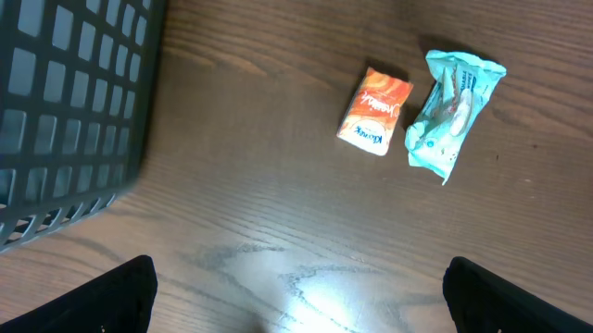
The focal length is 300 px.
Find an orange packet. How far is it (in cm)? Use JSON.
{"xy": [367, 128], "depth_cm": 28.6}
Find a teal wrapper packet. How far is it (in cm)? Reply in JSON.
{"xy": [466, 75], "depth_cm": 27.1}
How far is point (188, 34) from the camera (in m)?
0.337
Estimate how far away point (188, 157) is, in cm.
33.9
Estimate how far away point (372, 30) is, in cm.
31.7
